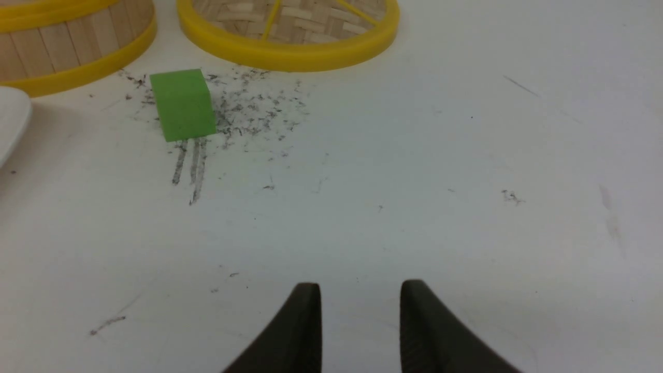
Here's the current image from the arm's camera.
[request] Judging from the image, how far is the spot at (x=164, y=79) from the cube at (x=183, y=103) in millimeters? Use a full sentence.
[reply] A straight line from the spot at (x=164, y=79) to the cube at (x=183, y=103) would be 26 mm long.
[request] Estimate the camera's range to the cube at (x=183, y=103). Use millimeters. Use a full sentence.
[reply] The z-distance from the camera to the cube at (x=183, y=103) is 316 mm.
[request] At what distance from the camera does the spot at (x=480, y=119) appear in millimeters? Use a full sentence.
[reply] From the lens, the spot at (x=480, y=119) is about 381 mm away.
[request] Guess how far the spot at (x=344, y=352) is from the lens. Use millimeters. Use a full sentence.
[reply] The depth of the spot at (x=344, y=352) is 226 mm.
